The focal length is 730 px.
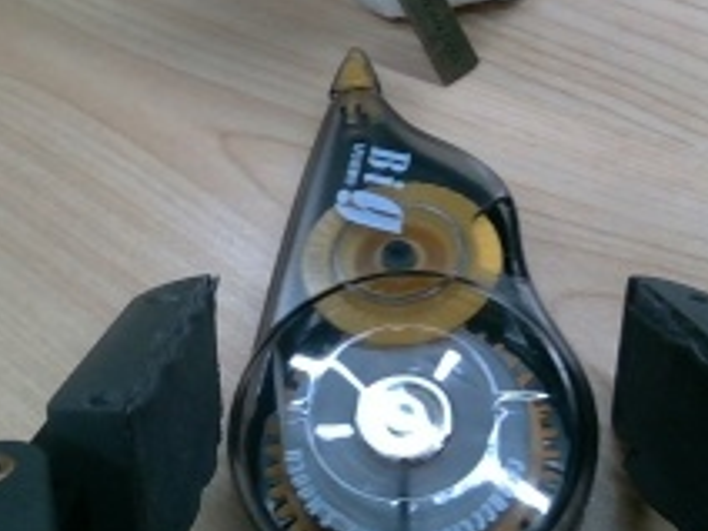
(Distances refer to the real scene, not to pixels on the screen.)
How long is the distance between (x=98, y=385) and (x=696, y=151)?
0.374 ft

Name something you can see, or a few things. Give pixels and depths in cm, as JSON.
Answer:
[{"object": "correction tape dispenser", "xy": [405, 385], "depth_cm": 8.8}]

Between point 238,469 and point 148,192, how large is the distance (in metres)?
0.077

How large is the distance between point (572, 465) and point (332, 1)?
0.423ft

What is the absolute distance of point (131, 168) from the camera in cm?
15.1

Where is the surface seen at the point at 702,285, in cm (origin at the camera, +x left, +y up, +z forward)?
(-5.7, -0.3, 11.8)

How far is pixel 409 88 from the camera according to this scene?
0.504ft

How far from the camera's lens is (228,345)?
123 mm

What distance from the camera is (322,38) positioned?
0.548ft

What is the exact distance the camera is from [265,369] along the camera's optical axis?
91mm

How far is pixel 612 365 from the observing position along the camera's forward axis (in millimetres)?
109

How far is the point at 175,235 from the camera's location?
0.139 m

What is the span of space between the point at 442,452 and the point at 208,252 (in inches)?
2.72

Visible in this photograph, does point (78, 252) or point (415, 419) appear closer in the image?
point (415, 419)

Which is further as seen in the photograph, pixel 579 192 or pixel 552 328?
pixel 579 192

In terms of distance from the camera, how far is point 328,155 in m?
0.117

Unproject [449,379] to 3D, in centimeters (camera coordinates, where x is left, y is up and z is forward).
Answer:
(-1.2, -1.4, 8.8)

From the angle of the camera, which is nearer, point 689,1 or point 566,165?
point 566,165
